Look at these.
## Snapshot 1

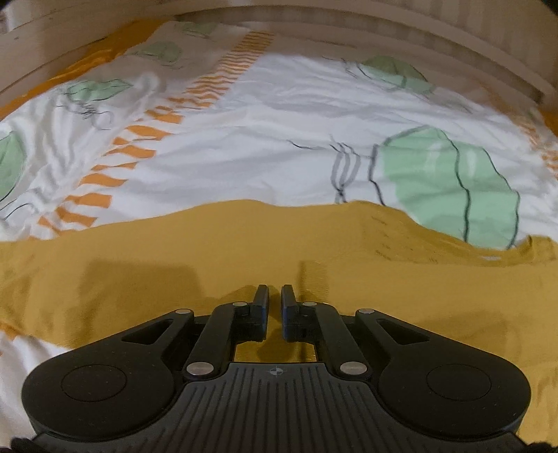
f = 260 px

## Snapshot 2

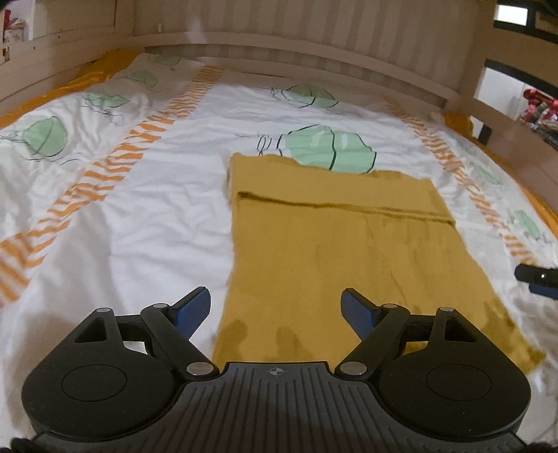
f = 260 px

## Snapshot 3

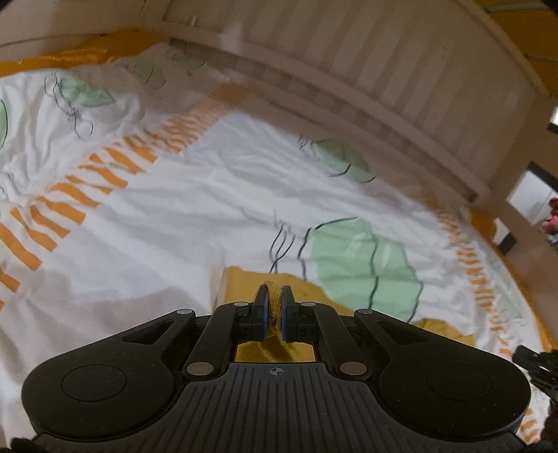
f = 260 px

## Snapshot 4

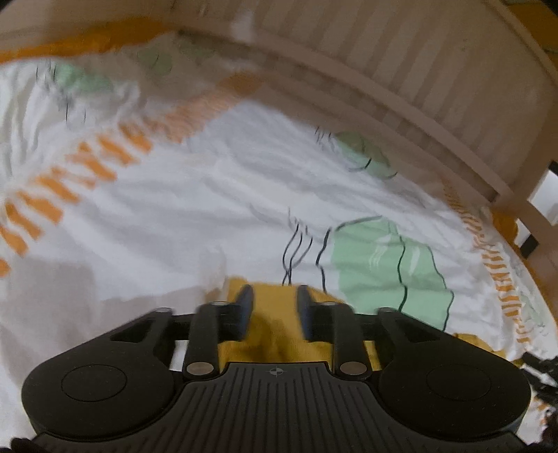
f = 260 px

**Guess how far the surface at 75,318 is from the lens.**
Roughly 0.128 m.

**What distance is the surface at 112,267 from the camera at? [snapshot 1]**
Roughly 0.168 m.

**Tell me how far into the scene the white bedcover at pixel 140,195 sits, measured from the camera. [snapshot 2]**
Roughly 0.329 m.

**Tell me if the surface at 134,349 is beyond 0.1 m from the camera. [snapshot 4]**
No.

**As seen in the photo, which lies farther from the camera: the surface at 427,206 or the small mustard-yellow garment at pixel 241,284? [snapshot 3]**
The surface at 427,206.

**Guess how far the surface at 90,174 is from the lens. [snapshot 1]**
Roughly 0.253 m.

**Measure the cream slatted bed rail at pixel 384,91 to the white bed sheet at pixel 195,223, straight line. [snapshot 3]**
Roughly 0.977 m.

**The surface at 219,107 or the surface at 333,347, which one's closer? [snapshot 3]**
The surface at 333,347.

